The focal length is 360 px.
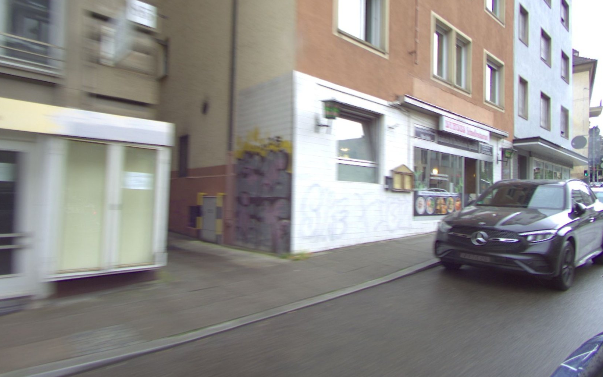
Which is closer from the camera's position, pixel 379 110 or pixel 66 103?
pixel 66 103

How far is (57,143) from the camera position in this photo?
4035 mm

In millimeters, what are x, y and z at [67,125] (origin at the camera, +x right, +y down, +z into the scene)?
(-2712, -703, 4067)

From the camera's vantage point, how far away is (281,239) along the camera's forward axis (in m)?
7.36

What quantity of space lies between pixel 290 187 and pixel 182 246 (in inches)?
130

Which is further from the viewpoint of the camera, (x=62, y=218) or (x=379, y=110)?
(x=379, y=110)

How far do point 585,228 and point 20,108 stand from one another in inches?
322

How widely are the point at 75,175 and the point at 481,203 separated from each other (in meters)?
6.92

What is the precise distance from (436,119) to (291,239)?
21.2 ft

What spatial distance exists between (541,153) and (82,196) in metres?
19.8

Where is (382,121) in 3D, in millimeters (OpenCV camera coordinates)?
(2039, -1622, 9389)

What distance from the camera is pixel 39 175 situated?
4375mm

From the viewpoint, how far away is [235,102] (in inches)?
343

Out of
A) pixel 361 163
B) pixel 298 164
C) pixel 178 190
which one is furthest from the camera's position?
pixel 178 190

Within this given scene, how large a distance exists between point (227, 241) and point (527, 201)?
6.57 metres

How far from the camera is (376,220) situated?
9.01 meters

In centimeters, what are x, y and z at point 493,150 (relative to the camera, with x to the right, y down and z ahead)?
(713, -135, 1407)

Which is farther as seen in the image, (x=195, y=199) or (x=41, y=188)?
(x=195, y=199)

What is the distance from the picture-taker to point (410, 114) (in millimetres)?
10084

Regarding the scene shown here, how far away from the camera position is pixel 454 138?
1190 cm

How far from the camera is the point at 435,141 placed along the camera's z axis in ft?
36.2

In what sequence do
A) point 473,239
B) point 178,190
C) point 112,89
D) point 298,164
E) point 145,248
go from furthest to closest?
point 178,190 > point 145,248 > point 298,164 > point 473,239 > point 112,89

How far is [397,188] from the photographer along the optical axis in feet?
31.2
